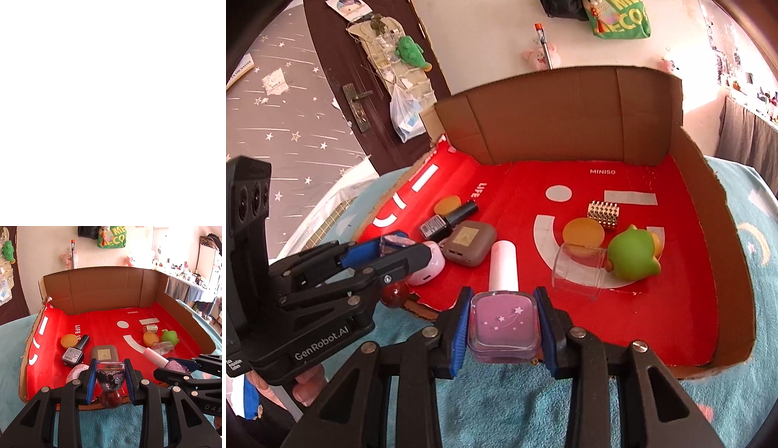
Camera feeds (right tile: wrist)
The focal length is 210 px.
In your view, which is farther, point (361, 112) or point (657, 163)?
point (361, 112)

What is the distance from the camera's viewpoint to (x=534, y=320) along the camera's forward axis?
0.096 m

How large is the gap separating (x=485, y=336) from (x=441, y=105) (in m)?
0.339

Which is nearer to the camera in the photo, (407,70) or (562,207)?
(562,207)

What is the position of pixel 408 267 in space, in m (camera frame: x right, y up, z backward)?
(-0.062, -0.018, -0.129)

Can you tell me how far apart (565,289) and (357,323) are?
5.81 inches

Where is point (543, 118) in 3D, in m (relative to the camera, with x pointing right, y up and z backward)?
(0.056, 0.165, -0.249)

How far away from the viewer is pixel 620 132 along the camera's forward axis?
0.714 feet

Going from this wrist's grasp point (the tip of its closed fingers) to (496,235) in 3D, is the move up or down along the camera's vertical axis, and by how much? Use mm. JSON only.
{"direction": "up", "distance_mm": 41}

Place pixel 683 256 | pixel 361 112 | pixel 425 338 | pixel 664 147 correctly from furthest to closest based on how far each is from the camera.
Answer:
pixel 361 112
pixel 664 147
pixel 683 256
pixel 425 338

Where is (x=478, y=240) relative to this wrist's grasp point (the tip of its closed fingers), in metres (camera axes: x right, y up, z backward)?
(-0.025, 0.035, -0.072)

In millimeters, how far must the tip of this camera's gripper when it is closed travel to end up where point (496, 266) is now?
21

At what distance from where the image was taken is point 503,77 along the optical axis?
101.4 cm

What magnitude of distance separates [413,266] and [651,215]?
0.227 m

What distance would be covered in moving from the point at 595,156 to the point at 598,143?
0.023 meters

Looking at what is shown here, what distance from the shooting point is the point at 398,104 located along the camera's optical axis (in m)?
0.777

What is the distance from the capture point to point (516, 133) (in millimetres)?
284

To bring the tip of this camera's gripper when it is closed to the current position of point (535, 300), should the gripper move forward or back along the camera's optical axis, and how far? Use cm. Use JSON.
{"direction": "back", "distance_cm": 2.3}

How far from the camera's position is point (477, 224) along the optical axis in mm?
218

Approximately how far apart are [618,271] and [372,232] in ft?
0.890

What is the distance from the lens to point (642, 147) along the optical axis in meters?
0.215

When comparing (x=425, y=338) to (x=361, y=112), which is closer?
(x=425, y=338)

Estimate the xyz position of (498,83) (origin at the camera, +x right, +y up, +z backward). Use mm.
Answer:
(-5, 210, -229)

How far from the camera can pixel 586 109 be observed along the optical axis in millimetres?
215

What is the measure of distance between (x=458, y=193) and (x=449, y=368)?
275mm

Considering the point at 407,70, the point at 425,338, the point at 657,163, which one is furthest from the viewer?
the point at 407,70

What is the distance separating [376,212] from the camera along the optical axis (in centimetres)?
23.7
